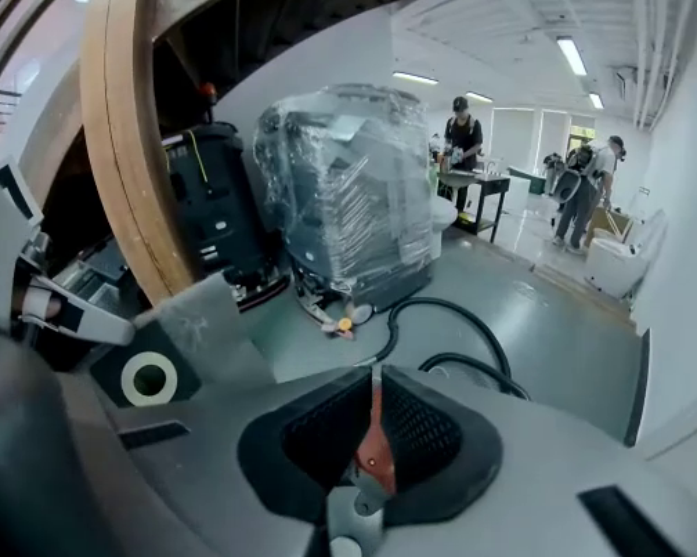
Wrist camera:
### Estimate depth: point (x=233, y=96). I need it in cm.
118.5 cm

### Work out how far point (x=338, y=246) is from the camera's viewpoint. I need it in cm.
80.3 cm

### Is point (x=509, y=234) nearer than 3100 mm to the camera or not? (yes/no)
yes

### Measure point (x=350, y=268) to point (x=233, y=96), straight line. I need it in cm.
164.9 cm

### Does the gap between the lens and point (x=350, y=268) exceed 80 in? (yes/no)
no

